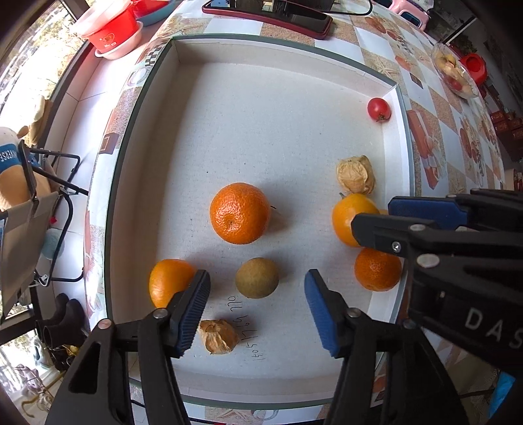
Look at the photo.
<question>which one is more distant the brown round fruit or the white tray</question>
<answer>white tray</answer>
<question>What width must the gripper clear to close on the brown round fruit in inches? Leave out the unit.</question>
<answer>1.1</answer>
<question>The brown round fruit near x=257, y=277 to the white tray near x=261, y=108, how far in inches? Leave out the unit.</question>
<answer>4.9</answer>
